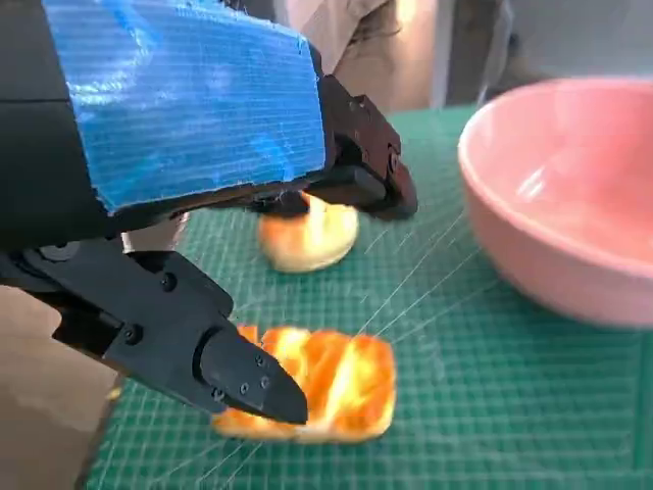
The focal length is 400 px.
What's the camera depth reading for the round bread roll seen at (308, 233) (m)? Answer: 0.298
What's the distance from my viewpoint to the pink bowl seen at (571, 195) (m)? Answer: 0.323
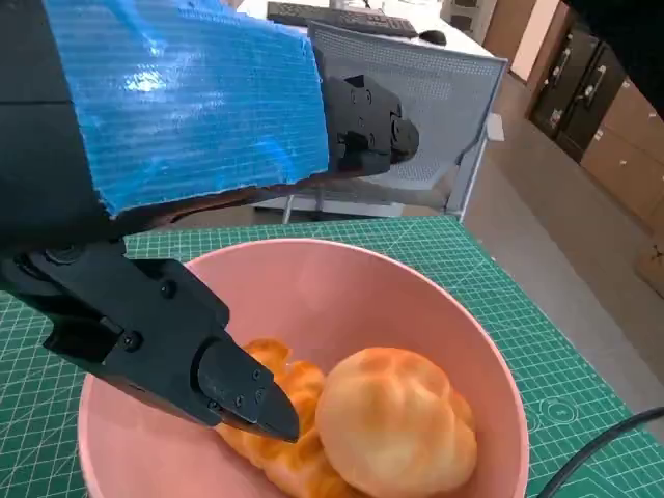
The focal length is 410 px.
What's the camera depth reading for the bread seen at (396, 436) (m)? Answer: 0.168
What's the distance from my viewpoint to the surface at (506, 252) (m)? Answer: 1.727
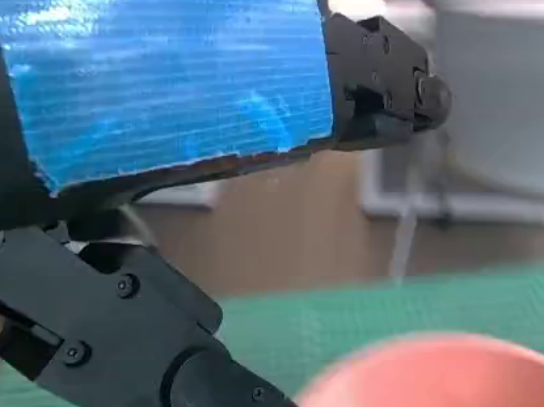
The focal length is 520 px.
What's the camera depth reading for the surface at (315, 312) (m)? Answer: 0.470
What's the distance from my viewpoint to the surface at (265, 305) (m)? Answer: 0.486
